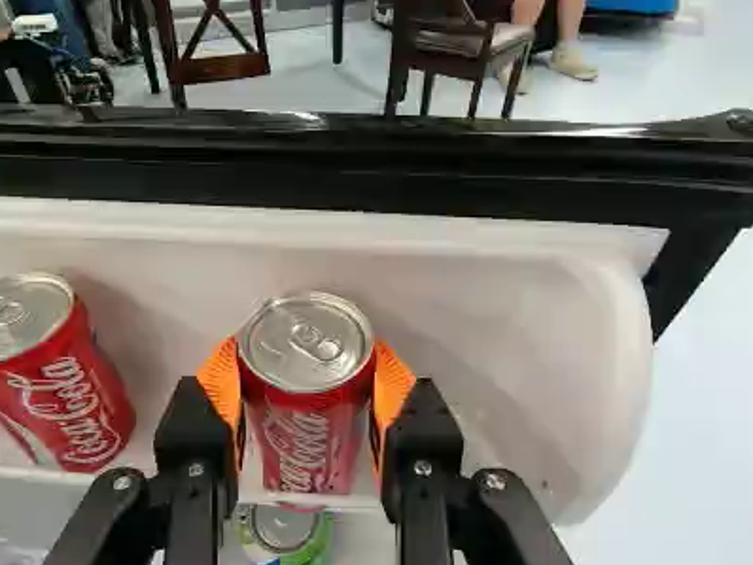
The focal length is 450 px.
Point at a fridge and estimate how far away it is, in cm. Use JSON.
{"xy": [519, 257], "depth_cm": 17.0}
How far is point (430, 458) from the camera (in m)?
0.135
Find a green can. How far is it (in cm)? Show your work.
Pixel: (284, 541)
Edge pixels: (243, 546), (328, 555)
Apparent size = sqrt((328 - 243)^2 + (555 - 546)^2) = 85 px
Physical size ≈ 5.9 cm
Distance = focal length * physical size / apparent size = 450 * 5.9 / 85 = 31.2 cm
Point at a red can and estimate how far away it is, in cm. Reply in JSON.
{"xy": [19, 342], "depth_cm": 18.1}
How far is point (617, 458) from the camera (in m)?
0.164
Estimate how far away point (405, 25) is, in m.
1.625
